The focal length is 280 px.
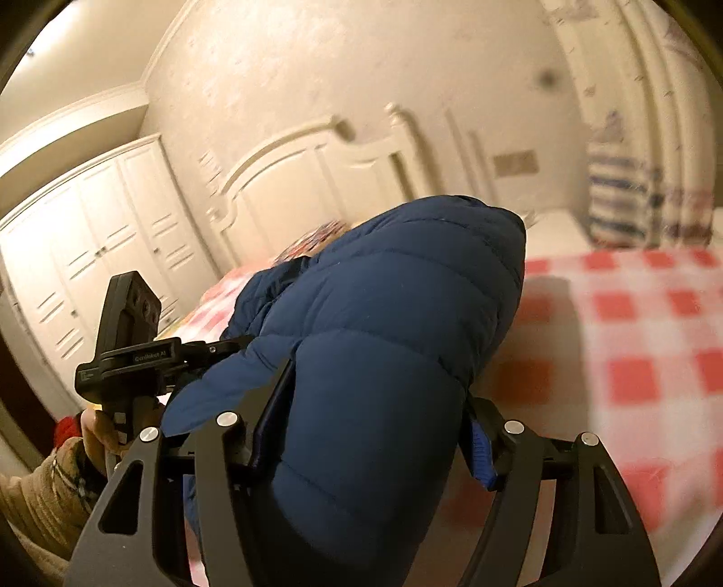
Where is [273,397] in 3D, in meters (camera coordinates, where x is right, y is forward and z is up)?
(-0.030, 0.086, -0.032)

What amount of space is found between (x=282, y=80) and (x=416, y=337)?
1.513 m

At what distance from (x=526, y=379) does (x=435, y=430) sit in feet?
0.527

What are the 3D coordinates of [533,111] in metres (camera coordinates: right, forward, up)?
(0.623, 0.710, 0.690)

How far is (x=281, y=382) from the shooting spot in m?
0.093

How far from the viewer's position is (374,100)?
0.959 meters

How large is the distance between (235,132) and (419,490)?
183.1 centimetres

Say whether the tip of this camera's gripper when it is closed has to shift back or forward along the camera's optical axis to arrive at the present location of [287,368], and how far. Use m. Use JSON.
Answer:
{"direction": "back", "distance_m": 0.029}

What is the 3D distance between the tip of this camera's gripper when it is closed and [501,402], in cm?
13.1

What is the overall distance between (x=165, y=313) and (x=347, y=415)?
7.869 ft

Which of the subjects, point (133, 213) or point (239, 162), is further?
point (133, 213)

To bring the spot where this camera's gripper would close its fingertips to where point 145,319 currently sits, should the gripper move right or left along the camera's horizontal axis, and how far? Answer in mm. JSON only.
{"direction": "left", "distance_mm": 174}

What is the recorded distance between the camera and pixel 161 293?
6.033 ft

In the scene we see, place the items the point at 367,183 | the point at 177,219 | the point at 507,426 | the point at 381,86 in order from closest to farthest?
the point at 507,426
the point at 381,86
the point at 367,183
the point at 177,219

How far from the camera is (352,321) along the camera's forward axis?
108mm

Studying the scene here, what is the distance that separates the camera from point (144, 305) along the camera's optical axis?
0.175m

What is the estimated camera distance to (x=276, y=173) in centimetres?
133.6

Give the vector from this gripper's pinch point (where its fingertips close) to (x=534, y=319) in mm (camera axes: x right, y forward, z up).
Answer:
(179, 128, 15)

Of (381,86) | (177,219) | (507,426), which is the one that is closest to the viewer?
(507,426)

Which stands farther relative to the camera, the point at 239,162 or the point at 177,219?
the point at 177,219

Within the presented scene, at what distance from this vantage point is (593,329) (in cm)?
20.7

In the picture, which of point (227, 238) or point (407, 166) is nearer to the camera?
point (407, 166)

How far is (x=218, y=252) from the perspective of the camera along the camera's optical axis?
208.1 centimetres

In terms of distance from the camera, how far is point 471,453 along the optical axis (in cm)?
8.0

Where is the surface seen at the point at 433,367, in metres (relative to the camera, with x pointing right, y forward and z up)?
(0.024, 0.095, -0.024)

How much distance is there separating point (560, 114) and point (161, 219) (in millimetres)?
2647

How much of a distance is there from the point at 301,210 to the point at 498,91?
111.1cm
